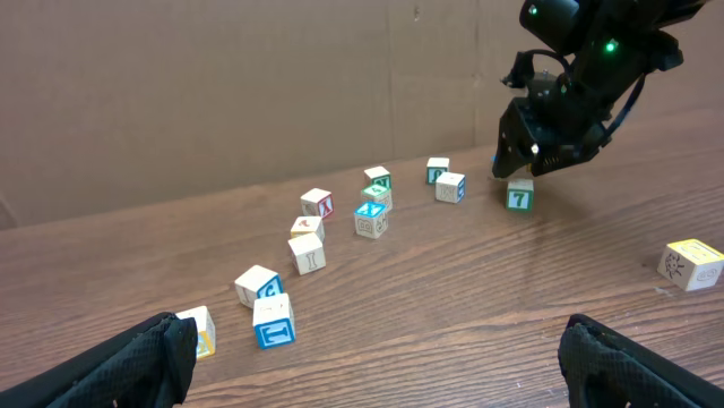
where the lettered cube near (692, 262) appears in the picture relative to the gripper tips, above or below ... Above.
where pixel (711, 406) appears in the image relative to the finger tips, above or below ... Below.
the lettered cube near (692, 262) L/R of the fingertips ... Right.
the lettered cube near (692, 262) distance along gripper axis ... 7.2 inches.
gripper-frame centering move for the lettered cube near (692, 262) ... 10.9 inches right and 4.2 inches down.
